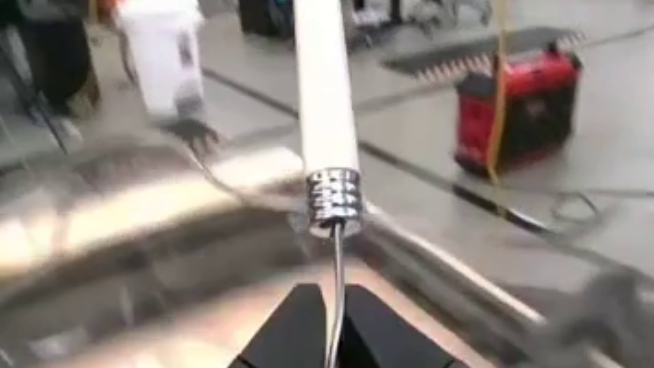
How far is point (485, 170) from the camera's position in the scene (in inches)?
89.93

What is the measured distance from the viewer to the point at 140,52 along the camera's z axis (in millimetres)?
3084

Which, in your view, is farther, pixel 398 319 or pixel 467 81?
pixel 467 81

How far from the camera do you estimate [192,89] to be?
10.651ft

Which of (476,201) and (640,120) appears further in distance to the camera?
(640,120)

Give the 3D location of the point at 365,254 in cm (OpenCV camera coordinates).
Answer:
(2.2, 4.1, 34.9)

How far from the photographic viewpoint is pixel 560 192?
85.28 inches

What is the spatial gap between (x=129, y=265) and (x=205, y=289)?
0.05 meters

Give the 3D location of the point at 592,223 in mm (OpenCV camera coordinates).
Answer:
(833, 128, 1965)

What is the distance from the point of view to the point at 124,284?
31.8cm

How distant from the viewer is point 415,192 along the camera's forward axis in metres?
2.23

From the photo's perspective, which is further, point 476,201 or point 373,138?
point 373,138

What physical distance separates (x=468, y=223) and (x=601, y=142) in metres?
0.88

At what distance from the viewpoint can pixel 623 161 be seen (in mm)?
2360

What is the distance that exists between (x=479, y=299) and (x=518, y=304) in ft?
0.07

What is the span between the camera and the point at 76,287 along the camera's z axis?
1.027 feet

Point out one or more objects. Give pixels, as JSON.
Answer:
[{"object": "silver fork", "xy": [339, 284]}]

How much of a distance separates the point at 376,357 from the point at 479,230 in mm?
1954
